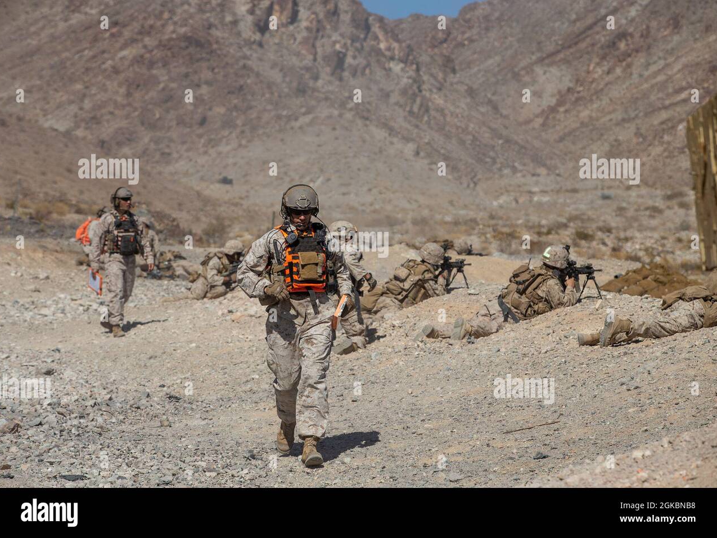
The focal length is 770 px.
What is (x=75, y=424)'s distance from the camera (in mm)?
6405

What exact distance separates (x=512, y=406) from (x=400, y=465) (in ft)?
5.50

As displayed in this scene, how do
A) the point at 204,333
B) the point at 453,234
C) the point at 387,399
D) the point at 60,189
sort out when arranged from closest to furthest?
the point at 387,399, the point at 204,333, the point at 453,234, the point at 60,189

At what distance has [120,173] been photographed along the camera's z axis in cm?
4403

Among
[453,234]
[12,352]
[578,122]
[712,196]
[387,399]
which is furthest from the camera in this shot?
[578,122]

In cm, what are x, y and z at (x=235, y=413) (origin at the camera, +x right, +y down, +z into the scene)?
(-115, 136, 727)

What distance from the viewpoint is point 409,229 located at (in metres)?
31.2

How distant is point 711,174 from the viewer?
2.05 meters

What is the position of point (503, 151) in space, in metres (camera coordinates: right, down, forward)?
(12.01, -9.75, 63.85)

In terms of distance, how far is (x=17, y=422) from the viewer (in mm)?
5968

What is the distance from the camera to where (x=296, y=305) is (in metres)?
5.30

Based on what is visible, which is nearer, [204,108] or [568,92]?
[204,108]

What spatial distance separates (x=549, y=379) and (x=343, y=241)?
3.07 m

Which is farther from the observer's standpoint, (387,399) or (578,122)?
(578,122)

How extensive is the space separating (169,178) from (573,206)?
77.0ft

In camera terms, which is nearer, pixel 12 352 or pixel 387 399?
pixel 387 399

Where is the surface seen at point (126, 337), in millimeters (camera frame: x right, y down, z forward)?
(-3274, 963, 10874)

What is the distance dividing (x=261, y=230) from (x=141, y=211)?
7768mm

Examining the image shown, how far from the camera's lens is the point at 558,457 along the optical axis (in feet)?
15.6

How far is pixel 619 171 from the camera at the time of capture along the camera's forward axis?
62.5m

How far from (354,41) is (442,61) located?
54.0 feet

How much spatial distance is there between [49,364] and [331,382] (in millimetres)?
3285

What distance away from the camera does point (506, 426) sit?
19.3 feet
